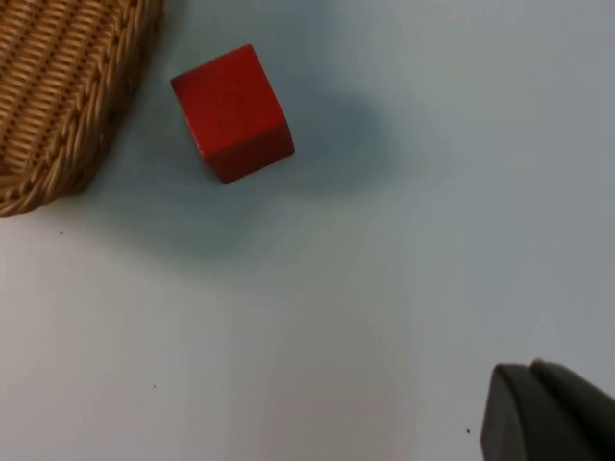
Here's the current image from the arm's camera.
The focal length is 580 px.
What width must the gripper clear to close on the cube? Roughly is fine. Roughly 5 centimeters
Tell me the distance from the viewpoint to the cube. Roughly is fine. Roughly 31 centimeters
